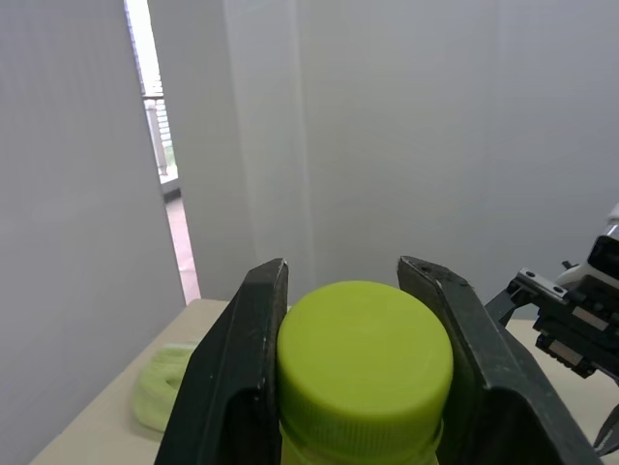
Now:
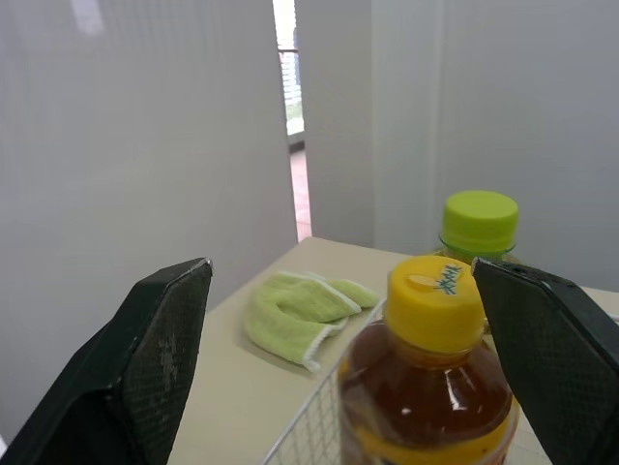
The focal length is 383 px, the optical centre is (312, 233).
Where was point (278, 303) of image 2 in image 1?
[167, 380]
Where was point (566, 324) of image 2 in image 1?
on the gripper
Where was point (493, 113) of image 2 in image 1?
[353, 165]
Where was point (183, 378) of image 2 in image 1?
on the gripper
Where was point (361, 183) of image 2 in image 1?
[242, 234]
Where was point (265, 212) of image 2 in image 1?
[146, 273]
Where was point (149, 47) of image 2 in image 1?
out of view
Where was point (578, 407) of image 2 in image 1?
on the gripper
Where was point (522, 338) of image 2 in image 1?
on the gripper
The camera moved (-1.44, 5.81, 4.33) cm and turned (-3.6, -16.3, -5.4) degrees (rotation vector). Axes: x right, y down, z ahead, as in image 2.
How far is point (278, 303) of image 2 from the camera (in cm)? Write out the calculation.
Same point in image 1: (167, 380)
Lens distortion: small
Corrected for the turn = (167, 380) rotated by (3.6, 16.3, 5.4) degrees = (273, 336)
Shift in y = 336 - 303 = 33 px
Pixels from centre = 336 - 233 = 103 px
Depth = (focal length * move down - pixels from centre * move ahead) / shift = (383 * 5.81 - 103 * 4.33) / 33 = (2225.23 - 445.99) / 33 = 1779.24 / 33 = 53.9 cm
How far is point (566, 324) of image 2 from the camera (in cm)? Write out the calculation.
Same point in image 1: it moves with the camera, so can't triangulate
Estimated depth: about 6.7 cm
